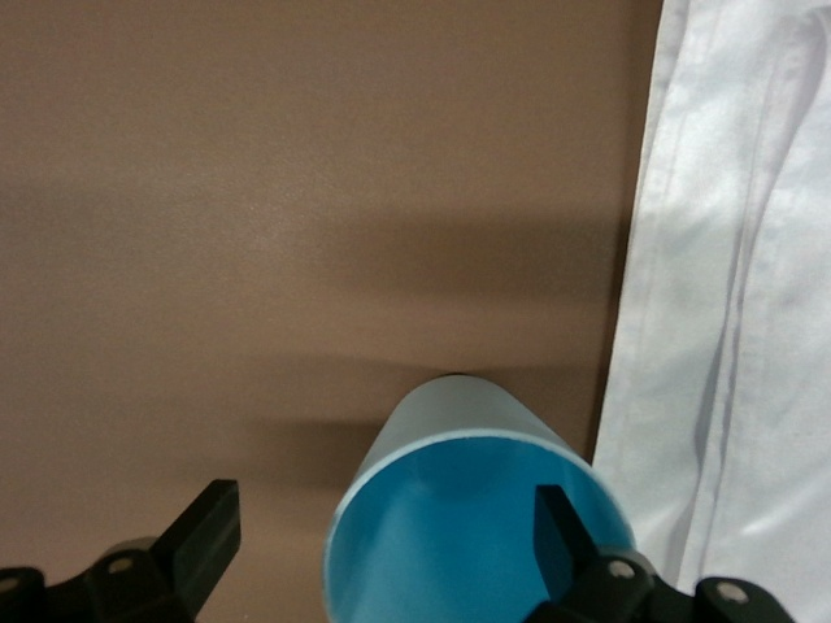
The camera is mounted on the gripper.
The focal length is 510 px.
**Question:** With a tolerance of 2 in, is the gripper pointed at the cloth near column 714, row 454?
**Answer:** no

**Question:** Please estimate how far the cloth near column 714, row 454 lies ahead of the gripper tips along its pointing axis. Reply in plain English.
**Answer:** Projected onto the approach axis, the distance from the fingertips to the cloth near column 714, row 454 comes to 3.4 cm.

